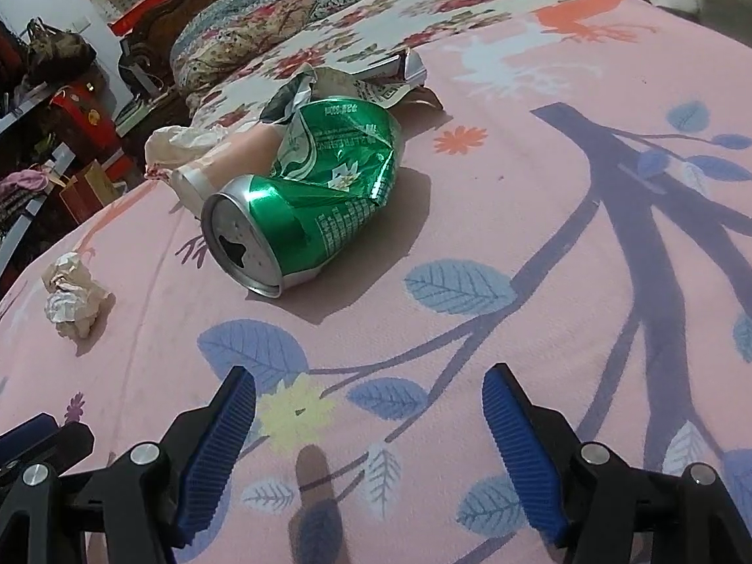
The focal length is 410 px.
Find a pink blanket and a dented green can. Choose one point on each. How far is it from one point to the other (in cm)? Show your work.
Pink blanket: at (565, 262), depth ~ 14.4 cm
Dented green can: at (312, 196), depth ~ 16.4 cm
Difference in the image plane ~ 10.3 cm
Depth difference = 16.4 - 14.4 = 2.0 cm
Distance = sqrt(difference in the image plane**2 + depth difference**2) = sqrt(10.3**2 + 2.0**2) = 10.5 cm
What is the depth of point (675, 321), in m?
0.109
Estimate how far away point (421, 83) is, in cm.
24.2
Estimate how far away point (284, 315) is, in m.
0.187
